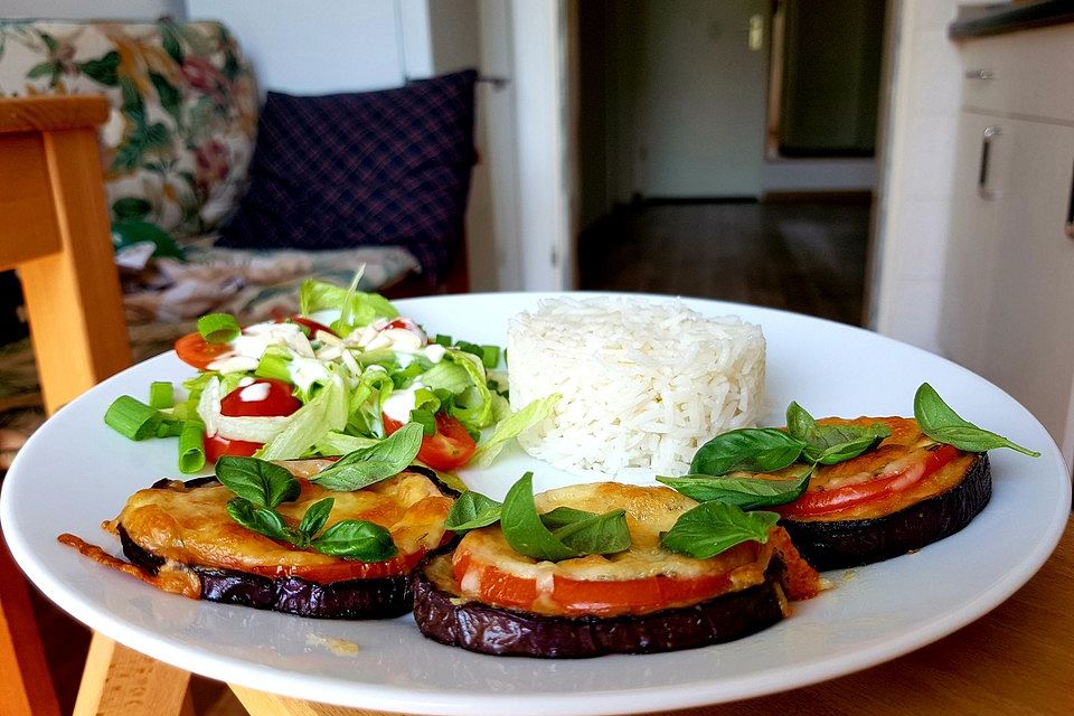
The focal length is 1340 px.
Query: Which is nearer to the camera, would you say: the fresh basil sprig @ <288, 489> or the tomato slice @ <589, 591>?
Result: tomato slice
Query: Which is nearer to the camera, would you say: pixel <800, 582> or pixel <578, 450>?
Result: pixel <800, 582>
Query: Can you tell how far the golden browned cheese @ <248, 549> is from the camera (m)? No need to be exact. Leave out the unit.
Result: 0.33
Query: I need to know: is the grilled eggplant slice @ <619, 574> over 0.5 m from the camera? Reply YES or NO.
Result: NO
Query: Checking: how far is the eggplant slice @ <207, 529> from my camera right now (m)? No need to be exact. Leave out the unit.
Result: 0.34
Query: Looking at this photo, what's the depth of pixel <709, 544> (m)? No need to be exact. Leave out the unit.
Result: 0.30
Query: The grilled eggplant slice @ <619, 574> from the fresh basil sprig @ <288, 489>, distance (m)? No need to be exact. Leave out the unit.
Result: 0.10
